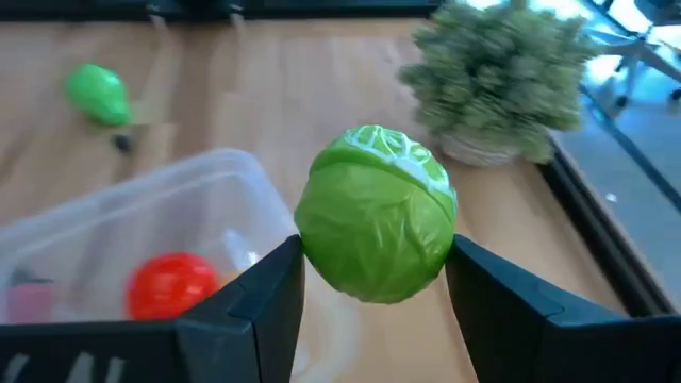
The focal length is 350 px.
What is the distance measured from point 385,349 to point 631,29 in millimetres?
3360

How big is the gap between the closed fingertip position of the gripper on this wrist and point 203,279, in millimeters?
159

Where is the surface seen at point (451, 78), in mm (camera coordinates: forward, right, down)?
(263, 81, -88)

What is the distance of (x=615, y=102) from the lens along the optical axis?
6.790 ft

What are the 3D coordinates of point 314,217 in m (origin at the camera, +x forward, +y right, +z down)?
(0.096, -0.009, 0.007)

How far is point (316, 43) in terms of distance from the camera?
475mm

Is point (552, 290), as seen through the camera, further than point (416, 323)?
No

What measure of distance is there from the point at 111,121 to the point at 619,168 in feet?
6.994

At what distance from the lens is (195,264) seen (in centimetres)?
23.0

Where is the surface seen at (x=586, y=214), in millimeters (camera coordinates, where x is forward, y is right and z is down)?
(302, 213, 18)

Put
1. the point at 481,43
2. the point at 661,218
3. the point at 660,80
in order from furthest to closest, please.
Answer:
1. the point at 660,80
2. the point at 661,218
3. the point at 481,43

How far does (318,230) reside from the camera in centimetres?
9.5

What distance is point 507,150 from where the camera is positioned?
0.301m

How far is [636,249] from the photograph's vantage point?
0.281 meters

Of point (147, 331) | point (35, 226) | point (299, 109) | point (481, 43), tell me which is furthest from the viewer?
point (299, 109)

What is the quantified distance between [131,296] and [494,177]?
0.318 metres

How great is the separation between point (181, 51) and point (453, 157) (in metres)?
0.366

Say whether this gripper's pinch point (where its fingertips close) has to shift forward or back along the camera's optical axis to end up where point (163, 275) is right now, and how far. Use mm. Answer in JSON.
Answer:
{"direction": "forward", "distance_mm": 106}

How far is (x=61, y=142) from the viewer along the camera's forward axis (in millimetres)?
333

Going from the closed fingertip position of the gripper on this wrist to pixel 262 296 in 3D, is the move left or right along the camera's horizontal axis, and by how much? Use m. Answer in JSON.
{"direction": "left", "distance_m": 0.027}

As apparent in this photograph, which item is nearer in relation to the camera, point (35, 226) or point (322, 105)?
point (35, 226)

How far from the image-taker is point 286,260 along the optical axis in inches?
3.36

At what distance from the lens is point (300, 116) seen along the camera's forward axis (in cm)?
37.8

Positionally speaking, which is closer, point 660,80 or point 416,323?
point 416,323

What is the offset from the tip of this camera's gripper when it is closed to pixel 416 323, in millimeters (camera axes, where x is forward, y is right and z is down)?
(137, 40, 75)

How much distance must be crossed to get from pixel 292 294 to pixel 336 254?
0.016 metres
